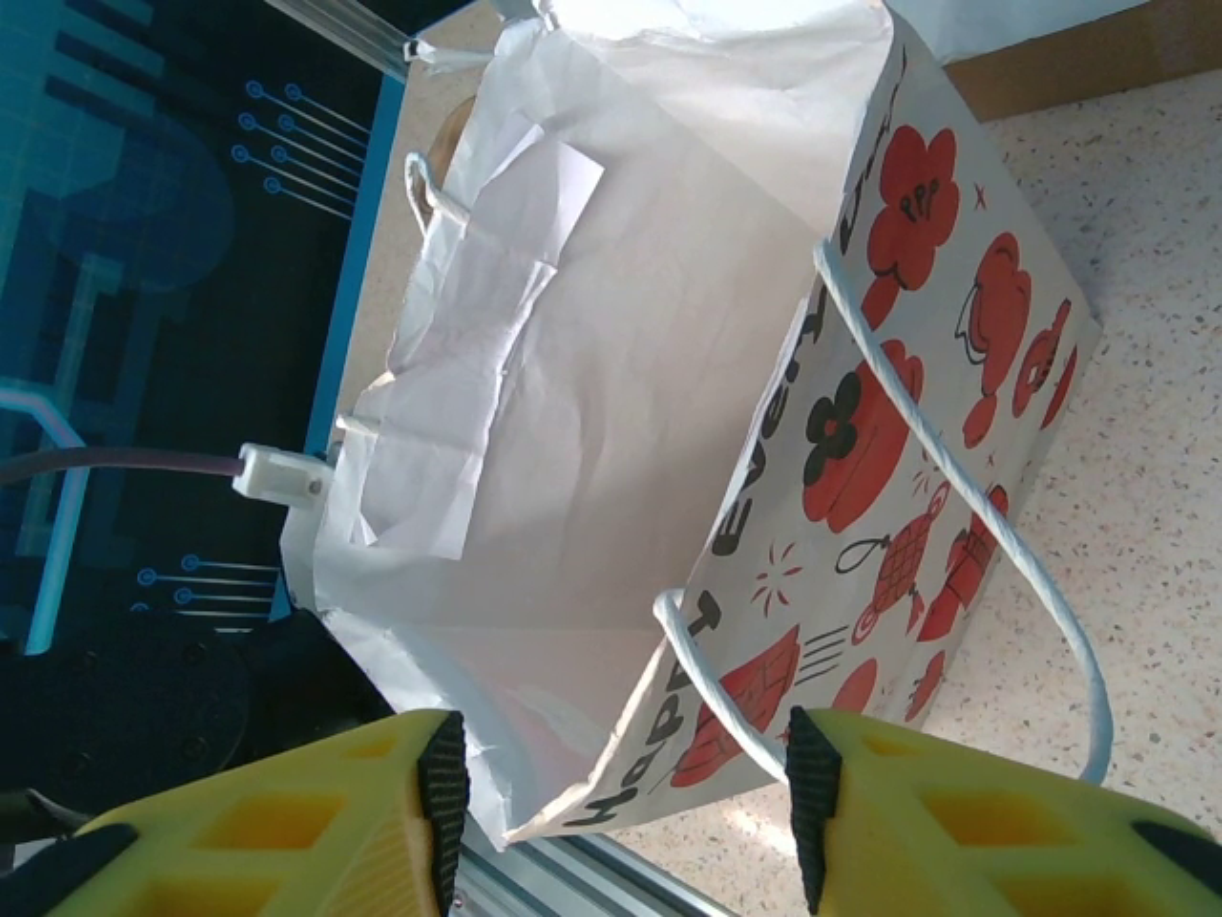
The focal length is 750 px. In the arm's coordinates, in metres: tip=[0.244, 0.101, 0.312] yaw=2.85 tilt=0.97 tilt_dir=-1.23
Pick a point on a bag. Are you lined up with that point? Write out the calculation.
Bag: at (625, 405)
Where the gripper would land, going straight down: (1097, 689)
Error right in the picture ~ -0.133 m
Error up in the picture ~ 0.120 m
Picture right, in the arm's axes = (cos(yaw), sin(yaw)) = (cos(2.85), sin(2.85)) = (-0.958, 0.287)
Picture up, in the arm's axes = (-sin(yaw), cos(yaw)) = (-0.287, -0.958)
Move = error right * picture right + error up * picture up = -0.133 * (-0.958, 0.287) + 0.120 * (-0.287, -0.958) = (0.093, -0.153) m
Goal = tip + move = (0.244, 0.101) + (0.093, -0.153) = (0.337, -0.052) m
Length of the move = sqrt(0.093**2 + (-0.153)**2) = 0.179 m
Lined up (within 0.02 m)? 0.179 >= 0.02, so no
